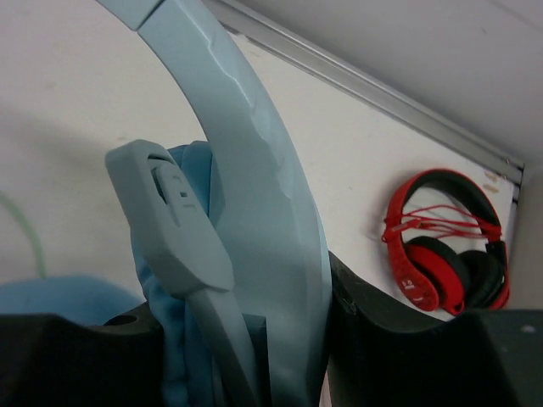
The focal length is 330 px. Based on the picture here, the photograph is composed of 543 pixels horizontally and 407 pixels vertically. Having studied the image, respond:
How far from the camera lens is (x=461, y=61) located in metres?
0.430

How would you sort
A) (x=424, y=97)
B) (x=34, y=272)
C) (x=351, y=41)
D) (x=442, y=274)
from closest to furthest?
(x=34, y=272)
(x=442, y=274)
(x=351, y=41)
(x=424, y=97)

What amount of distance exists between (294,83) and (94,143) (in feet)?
0.817

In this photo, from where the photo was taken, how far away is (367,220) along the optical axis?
17.09 inches

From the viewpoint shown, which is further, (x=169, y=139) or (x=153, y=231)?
(x=169, y=139)

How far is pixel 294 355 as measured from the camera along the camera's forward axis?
81 mm

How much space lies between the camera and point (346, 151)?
0.440 m

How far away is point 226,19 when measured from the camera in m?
0.425

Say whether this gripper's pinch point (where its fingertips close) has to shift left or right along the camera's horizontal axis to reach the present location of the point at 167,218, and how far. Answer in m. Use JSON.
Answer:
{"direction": "left", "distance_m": 0.020}

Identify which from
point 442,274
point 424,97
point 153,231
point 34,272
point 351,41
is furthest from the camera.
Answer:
point 424,97

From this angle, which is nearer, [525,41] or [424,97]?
[525,41]

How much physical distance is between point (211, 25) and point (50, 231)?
33.5cm

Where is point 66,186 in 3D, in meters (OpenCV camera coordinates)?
(-0.213, -0.020, 0.337)

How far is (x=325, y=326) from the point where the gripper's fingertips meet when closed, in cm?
6.0

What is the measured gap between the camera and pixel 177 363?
0.067 metres

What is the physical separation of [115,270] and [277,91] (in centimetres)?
28.0

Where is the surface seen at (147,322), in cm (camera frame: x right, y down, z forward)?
(-2.7, 2.5, 7.1)

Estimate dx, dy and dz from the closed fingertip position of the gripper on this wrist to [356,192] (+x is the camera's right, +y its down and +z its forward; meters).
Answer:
(0.108, -0.040, 0.286)

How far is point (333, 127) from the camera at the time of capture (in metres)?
0.439

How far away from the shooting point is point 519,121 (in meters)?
0.488

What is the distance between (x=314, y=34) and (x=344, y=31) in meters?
0.043

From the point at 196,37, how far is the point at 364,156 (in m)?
0.401

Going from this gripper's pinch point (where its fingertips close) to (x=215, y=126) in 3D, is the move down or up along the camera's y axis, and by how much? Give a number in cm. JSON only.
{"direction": "up", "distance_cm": 4.1}

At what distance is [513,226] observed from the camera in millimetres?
537

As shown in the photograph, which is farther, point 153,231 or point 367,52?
point 367,52

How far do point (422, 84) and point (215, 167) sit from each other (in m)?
0.496

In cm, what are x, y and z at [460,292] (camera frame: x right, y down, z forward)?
(20.4, 9.5, 36.5)
